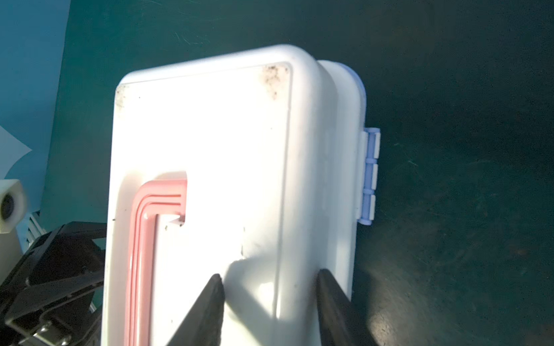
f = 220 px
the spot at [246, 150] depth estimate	8.9 centimeters
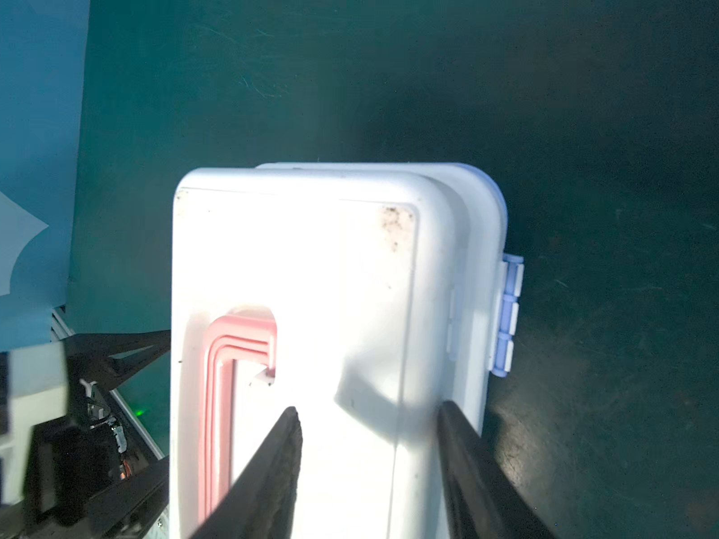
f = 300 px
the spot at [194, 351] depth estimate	13.7 centimeters
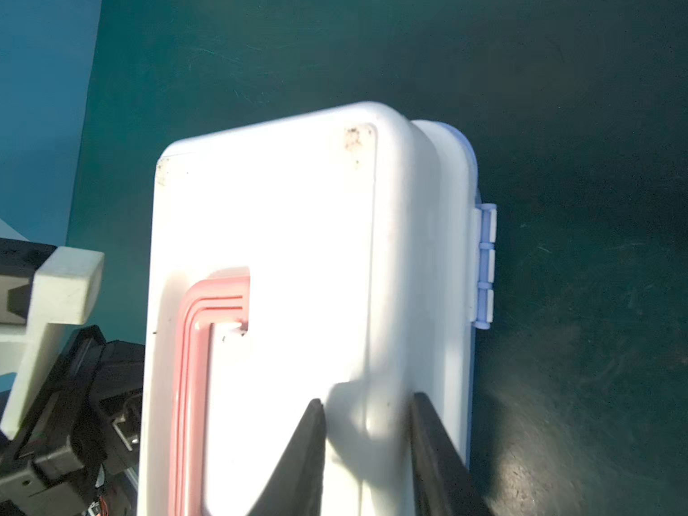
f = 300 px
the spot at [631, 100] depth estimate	14.8 centimeters
